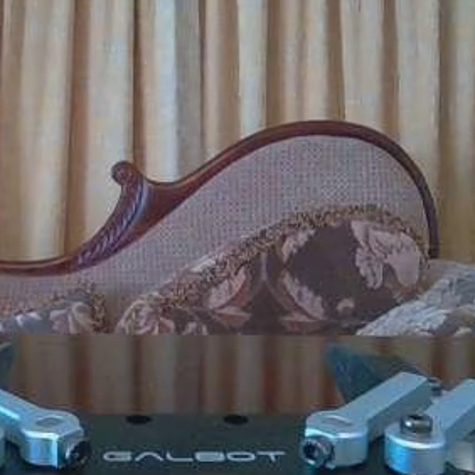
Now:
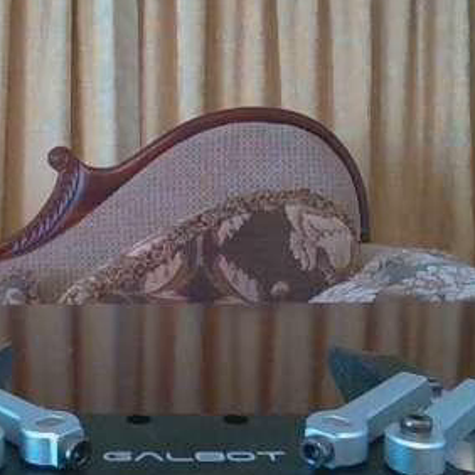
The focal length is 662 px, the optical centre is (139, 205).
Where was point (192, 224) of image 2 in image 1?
[256, 240]
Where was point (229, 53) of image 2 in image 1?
[292, 64]
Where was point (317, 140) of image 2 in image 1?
[383, 153]
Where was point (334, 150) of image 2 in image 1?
[401, 164]
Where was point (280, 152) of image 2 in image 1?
[345, 166]
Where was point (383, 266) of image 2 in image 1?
[453, 285]
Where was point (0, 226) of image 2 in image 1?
[64, 240]
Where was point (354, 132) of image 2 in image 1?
[422, 144]
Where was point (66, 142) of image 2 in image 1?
[129, 156]
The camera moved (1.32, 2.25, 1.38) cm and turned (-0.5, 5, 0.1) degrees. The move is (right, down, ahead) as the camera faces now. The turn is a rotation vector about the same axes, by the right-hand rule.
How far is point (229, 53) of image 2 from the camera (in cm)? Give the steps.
Same point in image 1: (292, 64)
Lens distortion: small
Corrected for the turn = (292, 64) rotated by (0.5, -5, -0.1) degrees = (232, 60)
Shift in y = 60 - 53 = 7 px, too small to triangulate
Depth: about 230.1 cm
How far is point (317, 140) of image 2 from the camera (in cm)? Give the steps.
Same point in image 1: (383, 153)
Lens distortion: small
Corrected for the turn = (383, 153) rotated by (0.5, -5, -0.1) degrees = (319, 148)
Shift in y = 148 - 140 = 8 px, too small to triangulate
Depth: about 173.5 cm
